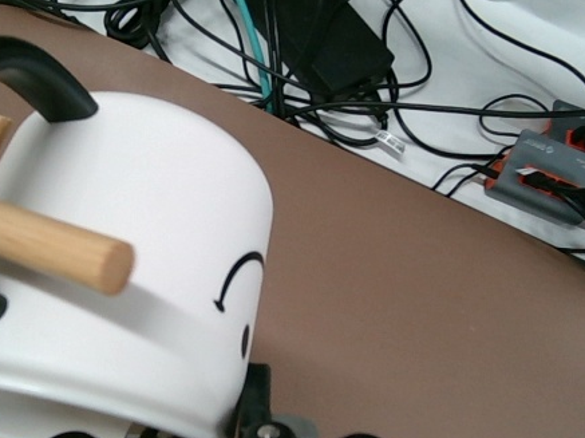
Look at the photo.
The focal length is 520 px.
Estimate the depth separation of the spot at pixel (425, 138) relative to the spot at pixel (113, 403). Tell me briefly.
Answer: About 421 mm further away.
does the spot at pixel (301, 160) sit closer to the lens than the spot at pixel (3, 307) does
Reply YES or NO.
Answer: NO
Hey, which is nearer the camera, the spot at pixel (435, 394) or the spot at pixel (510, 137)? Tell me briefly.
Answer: The spot at pixel (435, 394) is closer.
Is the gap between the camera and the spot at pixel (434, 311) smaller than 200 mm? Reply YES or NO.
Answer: NO
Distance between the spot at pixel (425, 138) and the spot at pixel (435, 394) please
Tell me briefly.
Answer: About 243 mm apart.
